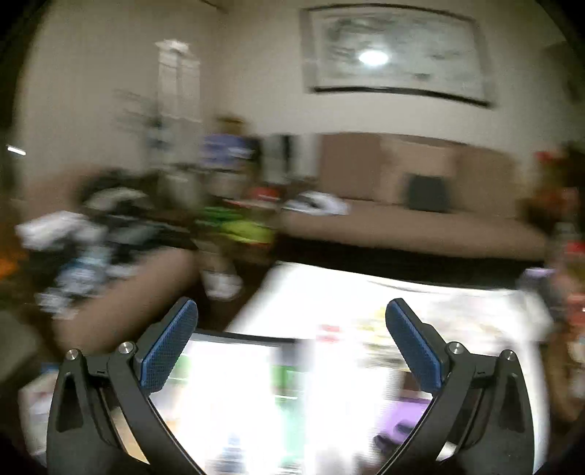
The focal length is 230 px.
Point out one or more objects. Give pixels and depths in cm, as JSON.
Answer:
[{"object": "bright box", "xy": [234, 369], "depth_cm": 31.6}]

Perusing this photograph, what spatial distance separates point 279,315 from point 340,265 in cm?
74.6

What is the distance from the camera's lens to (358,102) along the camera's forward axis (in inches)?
62.69

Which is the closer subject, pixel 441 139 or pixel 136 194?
pixel 136 194

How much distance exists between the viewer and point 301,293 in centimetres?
67.2

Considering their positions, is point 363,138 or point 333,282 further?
point 363,138

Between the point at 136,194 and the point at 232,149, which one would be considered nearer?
the point at 136,194

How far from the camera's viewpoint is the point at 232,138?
179.7 centimetres

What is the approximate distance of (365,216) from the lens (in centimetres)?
128.9

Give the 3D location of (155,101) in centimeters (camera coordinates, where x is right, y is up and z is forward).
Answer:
(-99.0, 98.4, 121.9)

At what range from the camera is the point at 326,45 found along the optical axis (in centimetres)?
145.1

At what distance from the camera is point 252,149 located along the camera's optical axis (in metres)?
1.872

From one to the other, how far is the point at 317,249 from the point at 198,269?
2.191ft

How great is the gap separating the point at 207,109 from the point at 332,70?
1203 millimetres

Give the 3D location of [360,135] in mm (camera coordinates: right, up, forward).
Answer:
(533, 767, 1550)

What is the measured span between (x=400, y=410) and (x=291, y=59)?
7.702 feet

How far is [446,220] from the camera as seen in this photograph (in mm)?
1150

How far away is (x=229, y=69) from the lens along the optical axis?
70.34 inches
